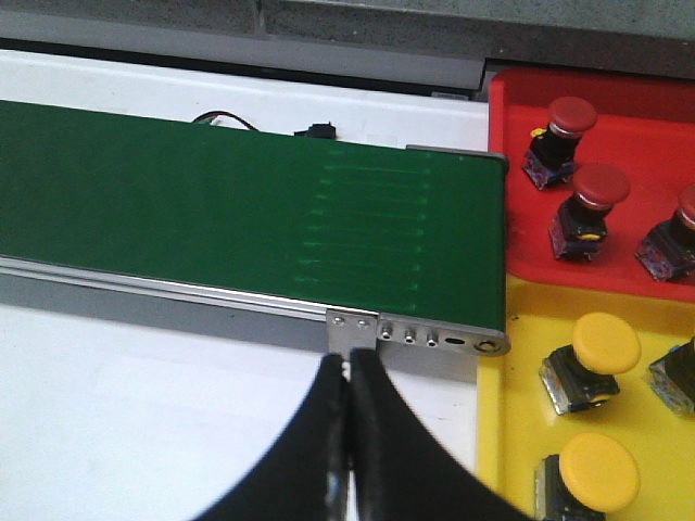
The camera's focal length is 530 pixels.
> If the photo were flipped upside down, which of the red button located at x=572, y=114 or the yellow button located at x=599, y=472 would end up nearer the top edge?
the yellow button
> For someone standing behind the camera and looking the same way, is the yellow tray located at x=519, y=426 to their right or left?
right
